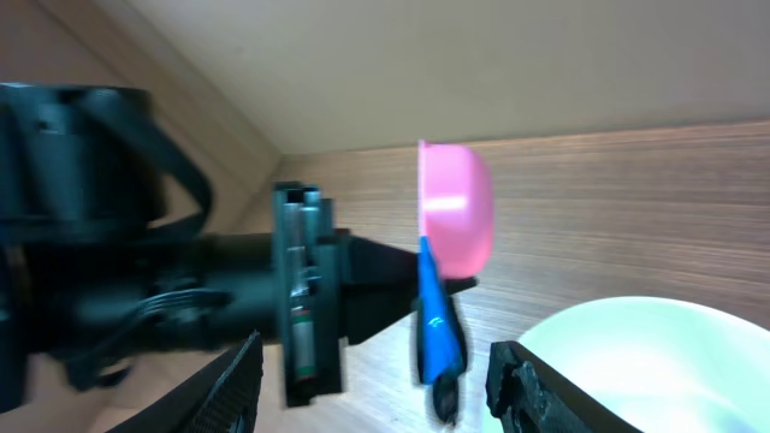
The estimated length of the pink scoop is 2.6 in.
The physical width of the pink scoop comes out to 1.4 in.
